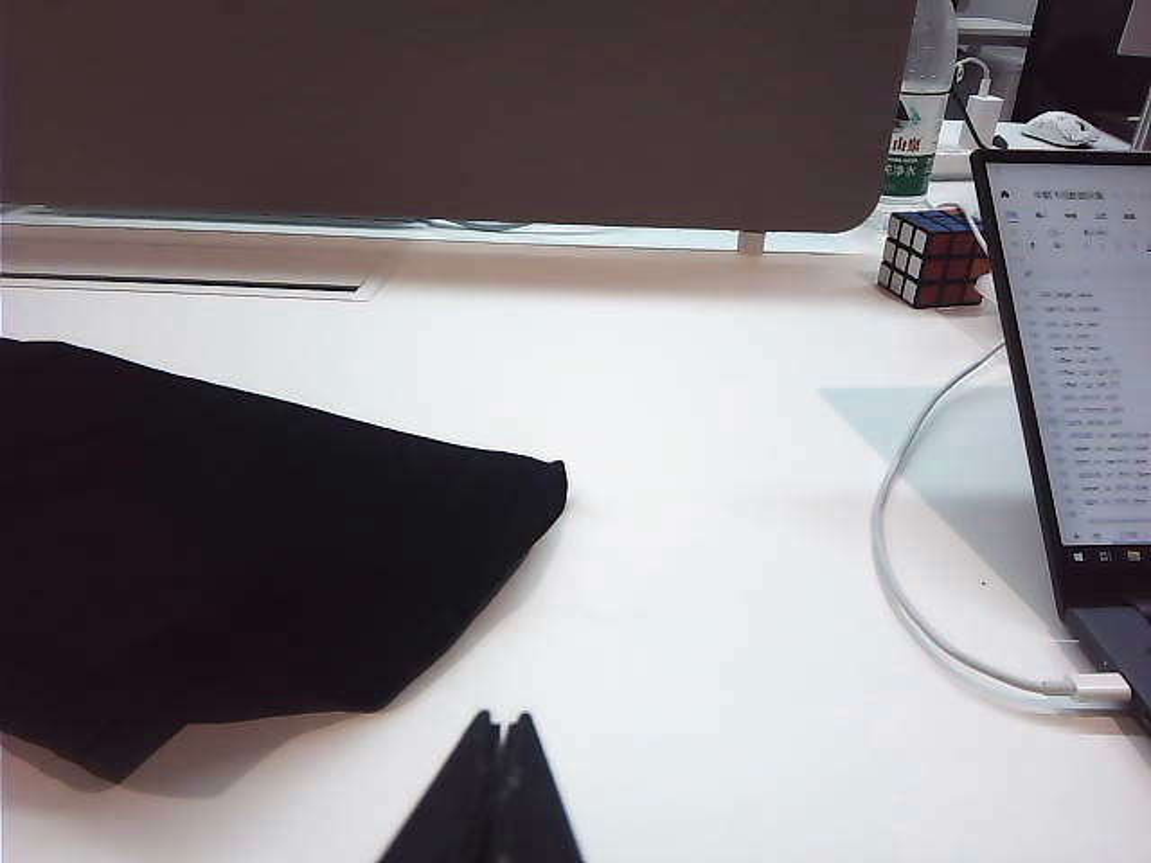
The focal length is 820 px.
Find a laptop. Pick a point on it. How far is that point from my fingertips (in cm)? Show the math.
Where the fingertips would meet: at (509, 747), depth ~ 9.6 cm
Laptop: at (1076, 360), depth ~ 34.9 cm
Forward = object depth - fingertip depth = 34.9 - 9.6 = 25.3 cm
Right of the fingertips ~ 21.7 cm
Down from the fingertips ~ -6.6 cm
Straight-line distance = sqrt(forward**2 + right**2 + down**2) = sqrt(25.3**2 + 21.7**2 + (-6.6)**2) = 34.0 cm
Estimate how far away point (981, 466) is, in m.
0.44
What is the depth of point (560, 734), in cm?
27.7
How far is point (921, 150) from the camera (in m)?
0.78
